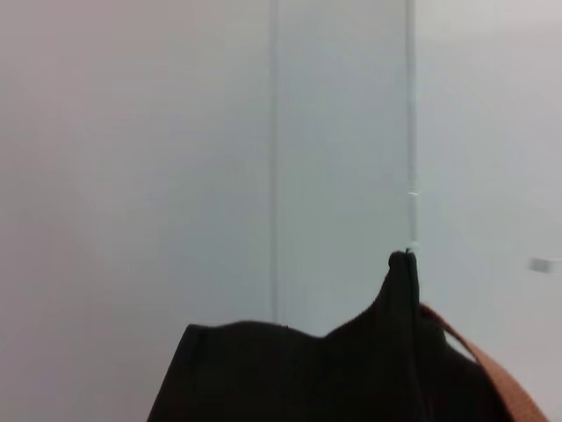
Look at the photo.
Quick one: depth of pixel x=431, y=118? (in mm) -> Pixel x=431, y=118 sits about 888 mm away.
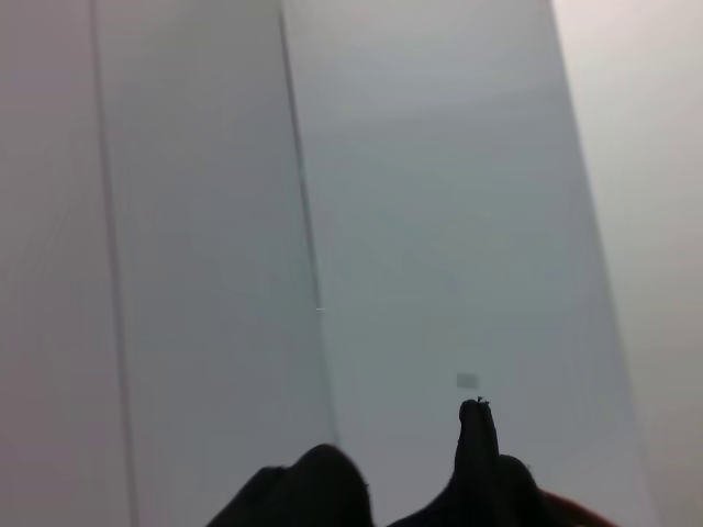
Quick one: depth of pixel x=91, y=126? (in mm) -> Pixel x=91, y=126 sits about 603 mm away.
